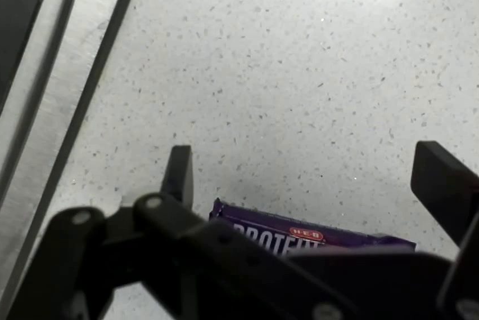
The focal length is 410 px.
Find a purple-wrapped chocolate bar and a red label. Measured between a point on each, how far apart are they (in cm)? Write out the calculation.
Purple-wrapped chocolate bar: at (282, 234), depth ≈ 26.4 cm
Red label: at (310, 234), depth ≈ 26.7 cm
Gap across the image ≈ 1.8 cm
Depth gap = 26.7 − 26.4 = 0.3 cm
Straight-line distance = √(gap across the image² + depth gap²) = √(1.8² + 0.3²) = 1.8 cm
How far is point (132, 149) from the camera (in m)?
0.27
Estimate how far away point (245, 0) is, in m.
0.25
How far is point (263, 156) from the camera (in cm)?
27.3
